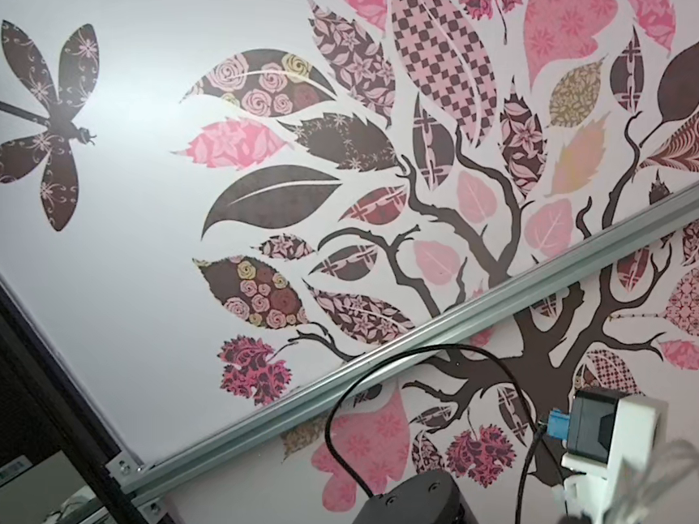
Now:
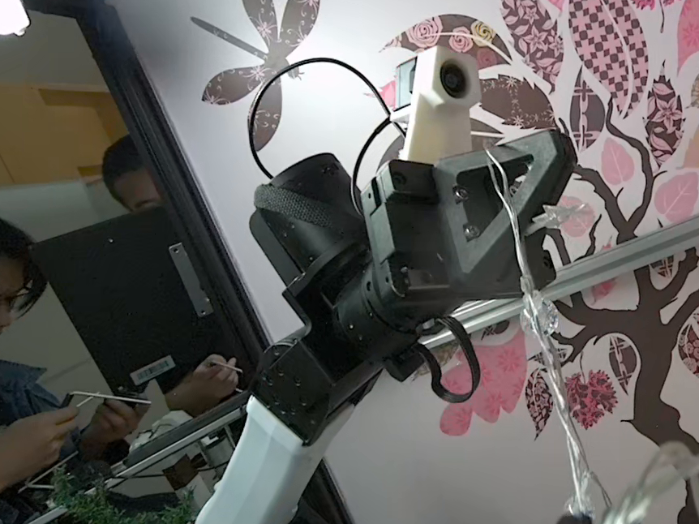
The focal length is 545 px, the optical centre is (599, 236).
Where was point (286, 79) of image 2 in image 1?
[77, 146]
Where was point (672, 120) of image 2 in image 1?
[532, 143]
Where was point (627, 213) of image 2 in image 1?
[496, 252]
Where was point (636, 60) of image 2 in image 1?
[480, 79]
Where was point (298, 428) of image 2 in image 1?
moved
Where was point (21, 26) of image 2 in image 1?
out of view
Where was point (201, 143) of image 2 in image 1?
out of view
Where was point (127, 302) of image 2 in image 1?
out of view
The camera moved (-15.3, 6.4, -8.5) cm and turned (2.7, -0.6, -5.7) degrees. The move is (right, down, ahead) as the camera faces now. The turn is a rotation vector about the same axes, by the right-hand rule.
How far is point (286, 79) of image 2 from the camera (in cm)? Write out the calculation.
In image 1: (77, 146)
Lens distortion: small, but non-square pixels can throw off triangulation
Estimated depth ≈ 67.3 cm
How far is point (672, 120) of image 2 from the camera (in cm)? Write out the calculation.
In image 1: (532, 143)
Lens distortion: small, but non-square pixels can throw off triangulation
Estimated depth ≈ 69.6 cm
